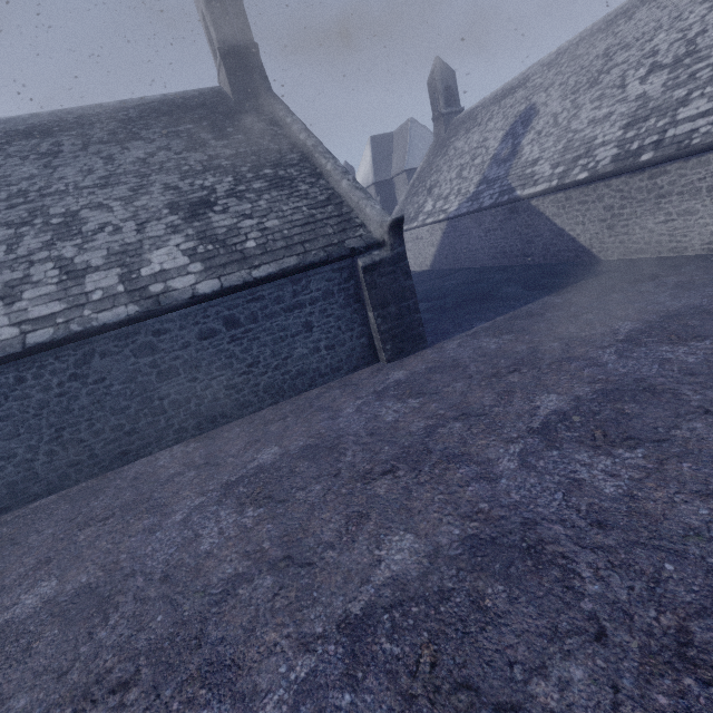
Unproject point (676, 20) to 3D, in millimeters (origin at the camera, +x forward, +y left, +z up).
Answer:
(12141, -10908, 11439)

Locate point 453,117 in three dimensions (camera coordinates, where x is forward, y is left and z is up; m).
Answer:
(25.39, -6.94, 17.02)

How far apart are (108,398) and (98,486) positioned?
5.59ft

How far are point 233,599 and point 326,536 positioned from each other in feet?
3.64

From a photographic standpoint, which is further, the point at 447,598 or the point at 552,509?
the point at 552,509

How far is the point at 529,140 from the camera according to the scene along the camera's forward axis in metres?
16.1

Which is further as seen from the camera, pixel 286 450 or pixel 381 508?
pixel 286 450

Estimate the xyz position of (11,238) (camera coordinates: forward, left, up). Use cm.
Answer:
(783, 757, 258)

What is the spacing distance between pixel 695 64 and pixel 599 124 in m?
2.61

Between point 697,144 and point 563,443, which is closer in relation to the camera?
point 563,443

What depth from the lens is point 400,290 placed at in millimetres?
8625

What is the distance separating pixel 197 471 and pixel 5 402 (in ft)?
12.6

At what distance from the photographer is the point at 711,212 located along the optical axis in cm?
976

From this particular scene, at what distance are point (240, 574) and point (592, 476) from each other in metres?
4.00

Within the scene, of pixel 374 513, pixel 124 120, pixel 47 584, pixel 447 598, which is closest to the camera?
pixel 447 598

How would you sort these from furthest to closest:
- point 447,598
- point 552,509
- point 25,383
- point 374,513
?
point 25,383, point 374,513, point 552,509, point 447,598

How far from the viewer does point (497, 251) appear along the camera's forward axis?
57.1 ft

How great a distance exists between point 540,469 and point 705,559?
1.52 meters

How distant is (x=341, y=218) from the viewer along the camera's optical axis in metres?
8.77

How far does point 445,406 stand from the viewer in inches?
243

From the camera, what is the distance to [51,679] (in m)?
3.38

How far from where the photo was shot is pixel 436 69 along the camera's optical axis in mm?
24578

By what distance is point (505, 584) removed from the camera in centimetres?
305
